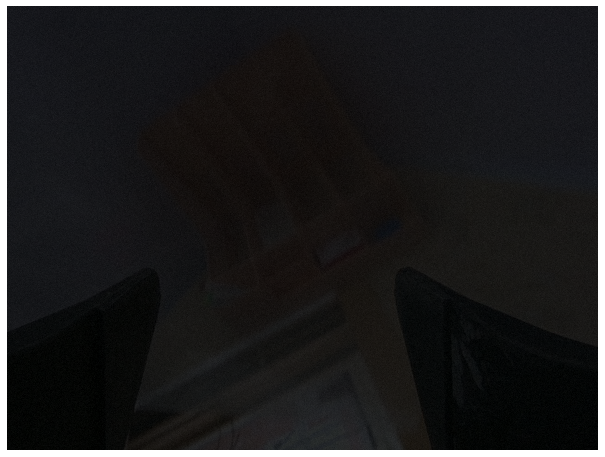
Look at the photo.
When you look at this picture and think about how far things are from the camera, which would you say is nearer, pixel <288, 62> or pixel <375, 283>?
The closer one is pixel <375, 283>.

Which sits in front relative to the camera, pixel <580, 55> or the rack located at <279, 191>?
Pixel <580, 55>, by the look of it.

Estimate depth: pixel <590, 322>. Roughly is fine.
Pixel <590, 322> sits about 43 centimeters away.

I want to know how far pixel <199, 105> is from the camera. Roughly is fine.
Approximately 70 centimeters.

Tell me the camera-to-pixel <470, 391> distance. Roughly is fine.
Somewhere near 9 centimeters.

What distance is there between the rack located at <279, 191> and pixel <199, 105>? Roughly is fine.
That's roughly 21 centimeters.

